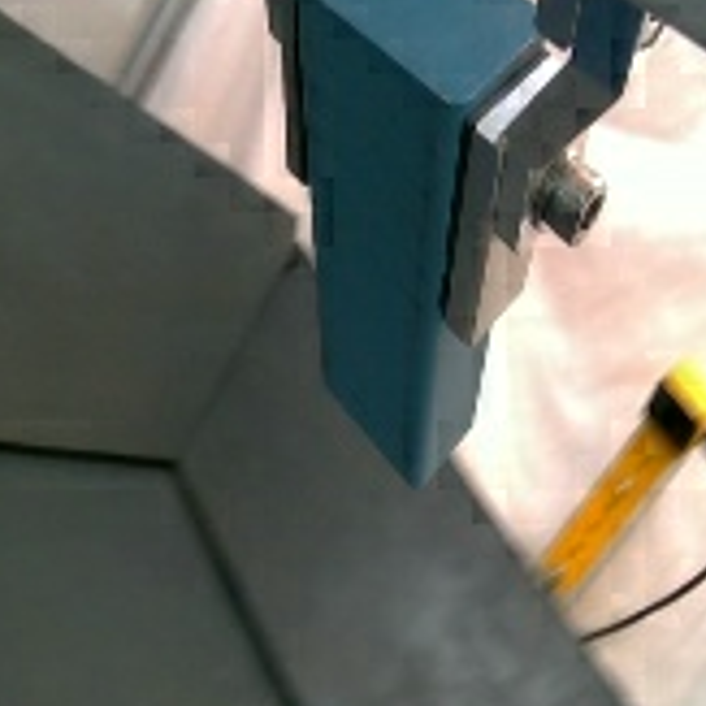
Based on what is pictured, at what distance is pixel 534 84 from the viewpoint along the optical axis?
110 millimetres

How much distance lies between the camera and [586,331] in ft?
2.22

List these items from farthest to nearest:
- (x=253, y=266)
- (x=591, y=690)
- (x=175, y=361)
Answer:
1. (x=253, y=266)
2. (x=175, y=361)
3. (x=591, y=690)

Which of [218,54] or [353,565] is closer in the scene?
[353,565]

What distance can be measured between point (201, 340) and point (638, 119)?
45.8cm

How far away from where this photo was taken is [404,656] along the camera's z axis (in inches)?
19.91

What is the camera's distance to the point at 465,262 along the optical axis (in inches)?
4.97

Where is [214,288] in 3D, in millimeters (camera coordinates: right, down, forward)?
(-123, -43, 604)

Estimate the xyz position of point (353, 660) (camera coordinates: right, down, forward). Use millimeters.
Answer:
(0, 171, 500)

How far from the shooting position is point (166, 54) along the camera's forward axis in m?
0.99

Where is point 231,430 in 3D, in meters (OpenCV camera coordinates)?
(-0.105, 0.051, 0.590)

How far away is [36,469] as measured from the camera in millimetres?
458

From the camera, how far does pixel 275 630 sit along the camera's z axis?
50.7 centimetres

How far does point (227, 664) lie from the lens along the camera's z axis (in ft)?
1.55

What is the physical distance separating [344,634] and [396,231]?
414 millimetres

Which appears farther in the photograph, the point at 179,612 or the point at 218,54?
the point at 218,54

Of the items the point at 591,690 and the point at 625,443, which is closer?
the point at 591,690

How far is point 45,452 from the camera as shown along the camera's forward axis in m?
0.47

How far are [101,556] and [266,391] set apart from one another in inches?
7.89

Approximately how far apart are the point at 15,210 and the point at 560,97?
425 mm

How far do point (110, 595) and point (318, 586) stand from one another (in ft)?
0.52

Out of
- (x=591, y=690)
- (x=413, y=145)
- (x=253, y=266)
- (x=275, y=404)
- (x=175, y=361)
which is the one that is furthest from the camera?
(x=253, y=266)

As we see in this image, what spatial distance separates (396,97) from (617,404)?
59.5 centimetres
